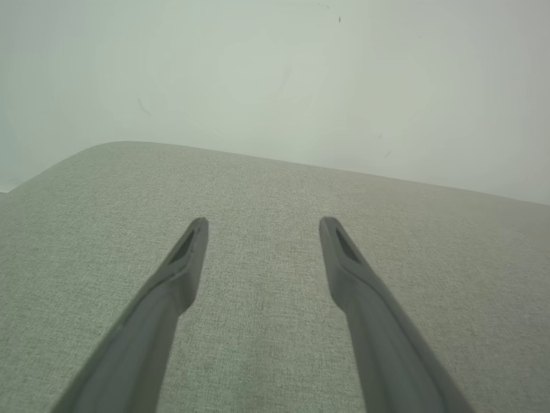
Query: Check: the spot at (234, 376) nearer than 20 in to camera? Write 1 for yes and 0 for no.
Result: 1
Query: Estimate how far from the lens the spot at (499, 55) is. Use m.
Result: 0.578 m
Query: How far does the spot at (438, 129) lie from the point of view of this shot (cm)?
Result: 65.2 cm
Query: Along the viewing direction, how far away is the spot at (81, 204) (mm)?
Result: 304 mm
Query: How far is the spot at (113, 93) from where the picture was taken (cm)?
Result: 62.9 cm
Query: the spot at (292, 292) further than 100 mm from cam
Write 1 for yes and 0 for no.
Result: 1
